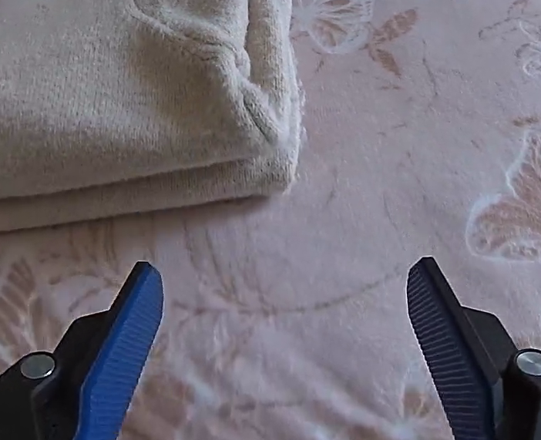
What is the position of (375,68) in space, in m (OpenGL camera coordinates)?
(0.072, 0.102, -0.310)

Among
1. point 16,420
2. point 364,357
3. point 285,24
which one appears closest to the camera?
point 16,420

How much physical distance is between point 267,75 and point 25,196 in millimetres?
155

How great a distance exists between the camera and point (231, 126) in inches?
8.29

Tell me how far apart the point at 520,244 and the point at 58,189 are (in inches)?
9.84

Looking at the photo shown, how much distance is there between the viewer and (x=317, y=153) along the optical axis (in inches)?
10.95

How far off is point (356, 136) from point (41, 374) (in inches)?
9.38

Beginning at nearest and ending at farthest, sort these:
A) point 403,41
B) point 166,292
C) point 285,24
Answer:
point 166,292 → point 285,24 → point 403,41

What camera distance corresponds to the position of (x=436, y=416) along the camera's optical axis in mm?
201

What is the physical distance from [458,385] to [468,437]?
1.2cm

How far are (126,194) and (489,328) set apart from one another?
20.4 cm

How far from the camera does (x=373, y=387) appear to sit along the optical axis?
8.29 inches

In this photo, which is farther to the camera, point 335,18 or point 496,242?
point 335,18

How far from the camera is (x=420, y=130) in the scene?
10.99 inches

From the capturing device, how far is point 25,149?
23.2 centimetres

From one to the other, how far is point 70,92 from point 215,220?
108mm

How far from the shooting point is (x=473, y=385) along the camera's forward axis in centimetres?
7.7

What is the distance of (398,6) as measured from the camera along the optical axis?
34.7 centimetres

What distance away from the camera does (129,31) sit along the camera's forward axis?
0.879 ft

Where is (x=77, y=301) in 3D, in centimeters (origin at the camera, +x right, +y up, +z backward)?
(-10.3, -4.6, -24.2)

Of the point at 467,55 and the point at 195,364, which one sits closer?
the point at 195,364

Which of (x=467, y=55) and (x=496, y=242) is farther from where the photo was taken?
(x=467, y=55)

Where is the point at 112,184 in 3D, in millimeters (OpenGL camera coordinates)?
(-84, 17, -245)
